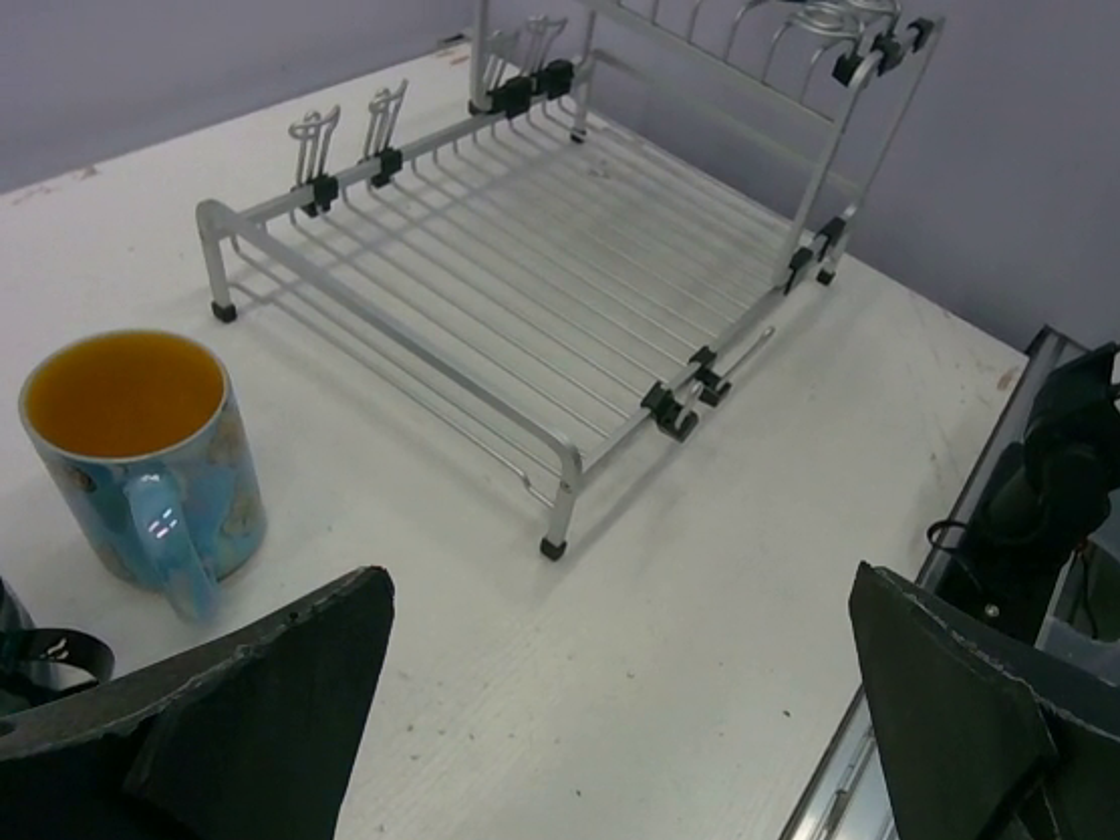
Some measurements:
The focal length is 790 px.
the light blue mug near 131,422 aperture needed: 9 centimeters
the light blue mug near 131,422 actual length: 13 centimeters
foreground pick, the dish rack near 544,276 vs the light blue mug near 131,422: the light blue mug
